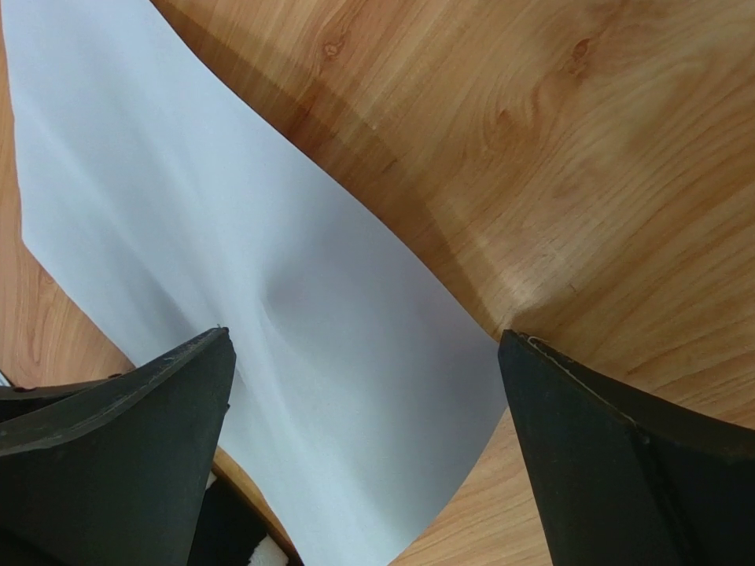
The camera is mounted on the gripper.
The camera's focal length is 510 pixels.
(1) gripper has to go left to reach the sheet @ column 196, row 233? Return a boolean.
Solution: true
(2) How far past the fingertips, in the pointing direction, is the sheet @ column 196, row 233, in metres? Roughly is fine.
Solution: 0.07 metres
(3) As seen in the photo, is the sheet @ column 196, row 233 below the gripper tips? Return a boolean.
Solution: false
